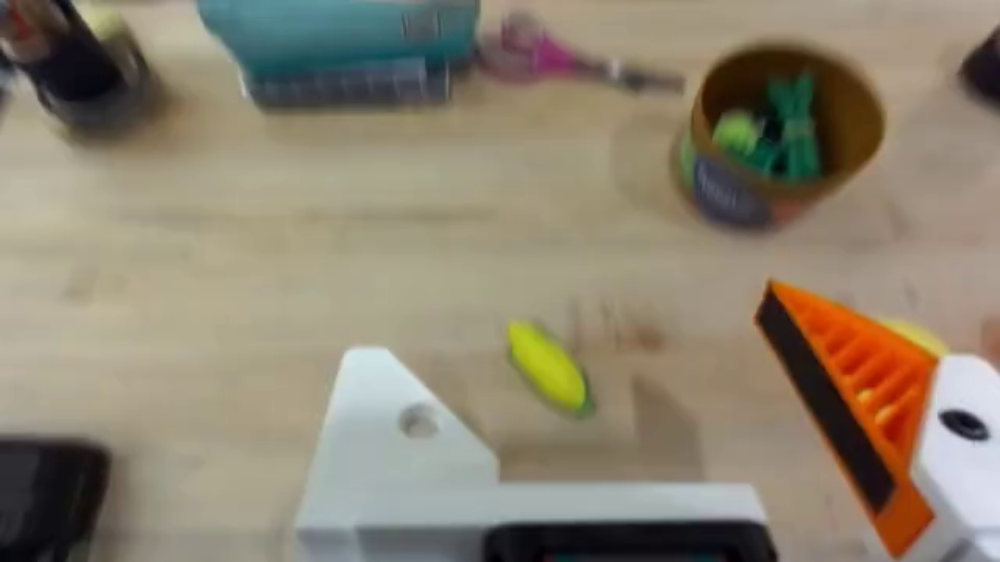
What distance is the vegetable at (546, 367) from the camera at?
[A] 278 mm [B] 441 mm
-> [B] 441 mm
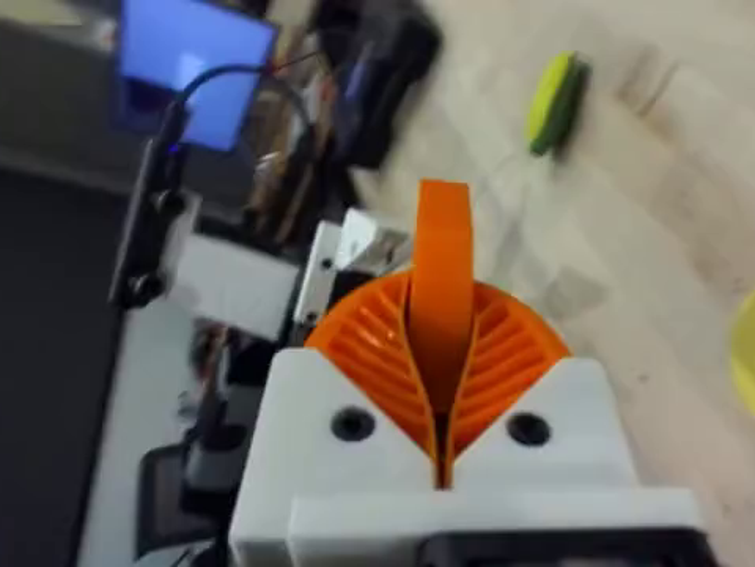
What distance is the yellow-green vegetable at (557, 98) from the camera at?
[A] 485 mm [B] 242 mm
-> [A] 485 mm
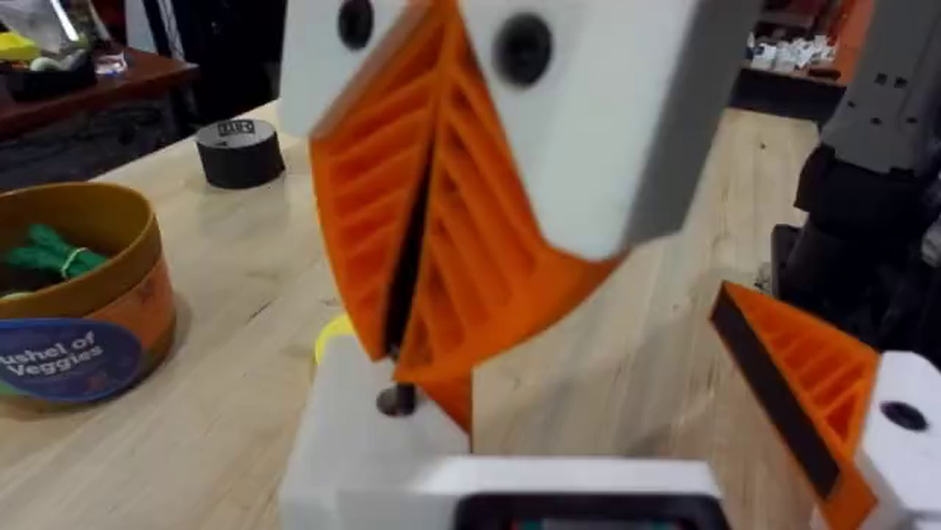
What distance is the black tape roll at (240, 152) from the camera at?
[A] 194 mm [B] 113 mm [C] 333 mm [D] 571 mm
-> [D] 571 mm
